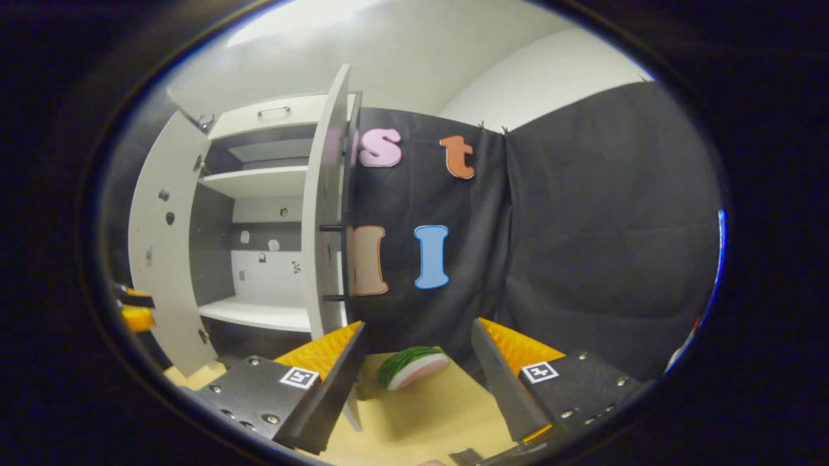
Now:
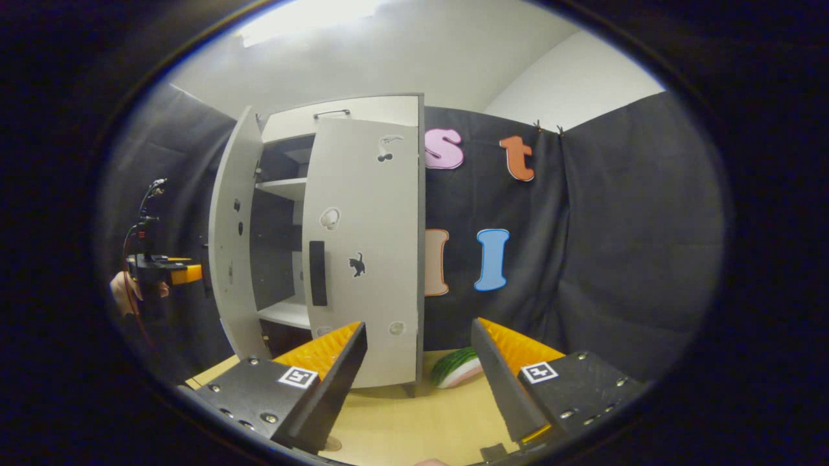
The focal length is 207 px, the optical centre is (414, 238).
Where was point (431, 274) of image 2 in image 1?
[366, 273]
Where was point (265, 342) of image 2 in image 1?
[206, 340]
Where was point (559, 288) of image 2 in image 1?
[506, 284]
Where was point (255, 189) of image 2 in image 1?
[198, 183]
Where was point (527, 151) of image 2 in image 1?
[468, 150]
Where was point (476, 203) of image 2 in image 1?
[412, 200]
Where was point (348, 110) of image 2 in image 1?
[289, 108]
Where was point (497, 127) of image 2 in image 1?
[438, 127]
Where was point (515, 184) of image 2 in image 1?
[454, 181]
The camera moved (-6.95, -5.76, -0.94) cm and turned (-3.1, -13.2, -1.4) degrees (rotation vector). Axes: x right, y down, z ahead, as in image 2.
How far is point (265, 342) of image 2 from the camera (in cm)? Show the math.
In image 1: (206, 340)
Lens distortion: too large to triangulate
Depth: about 45.8 cm
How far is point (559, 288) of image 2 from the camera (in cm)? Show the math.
In image 1: (506, 284)
Lens distortion: too large to triangulate
Depth: about 84.4 cm
